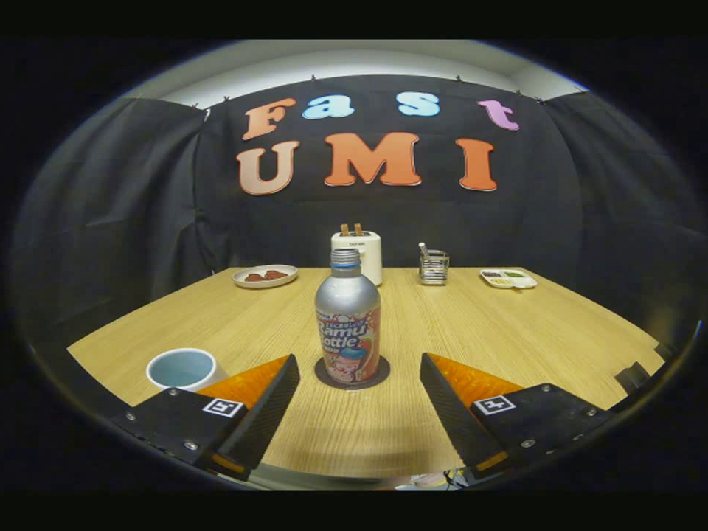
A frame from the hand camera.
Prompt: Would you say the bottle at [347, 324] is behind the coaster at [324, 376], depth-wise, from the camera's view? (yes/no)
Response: no

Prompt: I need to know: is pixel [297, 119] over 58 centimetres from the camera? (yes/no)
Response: yes

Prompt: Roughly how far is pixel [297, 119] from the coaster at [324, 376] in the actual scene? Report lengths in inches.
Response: 44.0 inches

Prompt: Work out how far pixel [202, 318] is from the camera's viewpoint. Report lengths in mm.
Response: 430 millimetres

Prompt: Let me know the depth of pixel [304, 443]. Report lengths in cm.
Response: 15.5 centimetres

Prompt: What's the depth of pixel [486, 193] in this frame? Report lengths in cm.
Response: 80.8 centimetres

